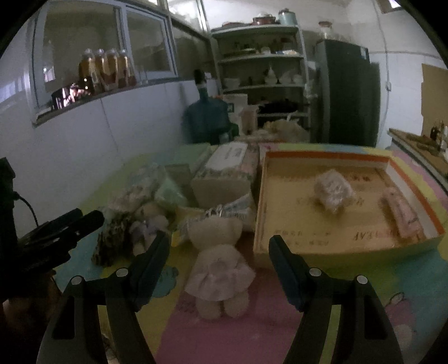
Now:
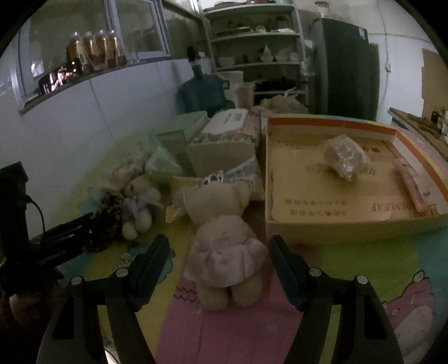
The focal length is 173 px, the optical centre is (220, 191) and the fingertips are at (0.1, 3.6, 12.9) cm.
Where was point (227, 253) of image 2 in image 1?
[221, 275]
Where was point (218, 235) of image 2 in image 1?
[215, 260]
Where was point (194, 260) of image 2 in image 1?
[194, 279]
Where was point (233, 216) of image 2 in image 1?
[228, 245]
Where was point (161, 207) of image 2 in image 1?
[168, 233]
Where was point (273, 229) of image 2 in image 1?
[259, 257]
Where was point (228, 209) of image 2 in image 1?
[224, 239]
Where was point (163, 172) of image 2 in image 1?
[170, 202]
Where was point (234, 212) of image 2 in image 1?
[229, 242]
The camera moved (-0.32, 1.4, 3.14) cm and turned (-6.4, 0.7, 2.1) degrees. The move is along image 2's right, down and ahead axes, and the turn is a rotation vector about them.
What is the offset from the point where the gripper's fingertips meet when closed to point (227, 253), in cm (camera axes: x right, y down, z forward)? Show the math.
In image 1: (221, 275)
Lens distortion: small
Corrected for the turn = (221, 275) rotated by (6.4, -0.7, -2.1) degrees = (221, 252)
Parallax in x = 221 − 227 = -6 px, too small to triangulate
Estimated depth ≈ 11.4 cm
Right of the camera ≈ 0.5 cm
Down from the camera ≈ 4.3 cm
From the fingertips = (right, down, depth) − fingertips = (0.5, 4.3, 11.4) − (0.1, 3.6, 12.9) = (0.4, 0.7, -1.5) cm
Between the fingers? yes
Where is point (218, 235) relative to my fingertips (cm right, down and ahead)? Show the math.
In image 1: (215, 260)
Lens distortion: small
Corrected for the turn = (215, 260) rotated by (6.4, -0.7, -2.1) degrees = (215, 239)
Parallax in y = 239 − 235 = 4 px, too small to triangulate
Estimated depth ≈ 12.3 cm
Right of the camera = (x − centre x) × depth ÷ focal length = (218 − 220) × 12.3 ÷ 173 = -0.1 cm
Down from the camera = (y − centre y) × depth ÷ focal length = (235 − 191) × 12.3 ÷ 173 = 3.1 cm
From the fingertips = (right, down, depth) − fingertips = (-0.1, 3.1, 12.3) − (0.1, 3.6, 12.9) = (-0.2, -0.5, -0.6) cm
Between the fingers? yes
